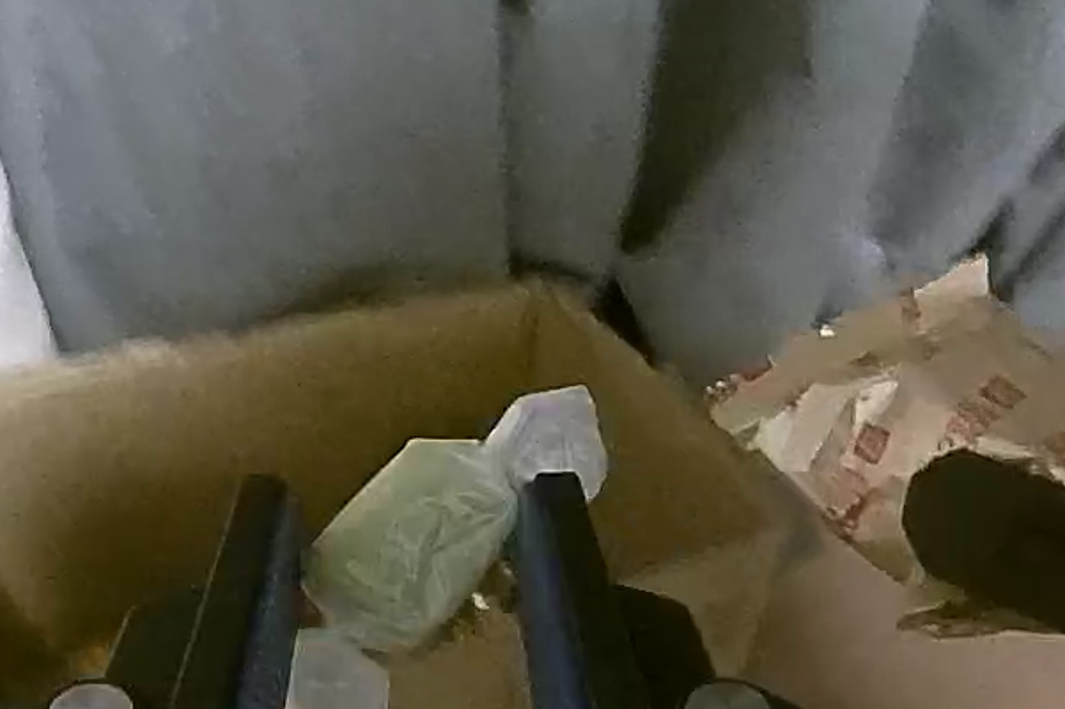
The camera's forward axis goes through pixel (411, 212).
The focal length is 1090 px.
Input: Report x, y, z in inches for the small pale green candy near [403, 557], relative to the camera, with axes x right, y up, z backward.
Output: (0.0, -1.5, -4.8)
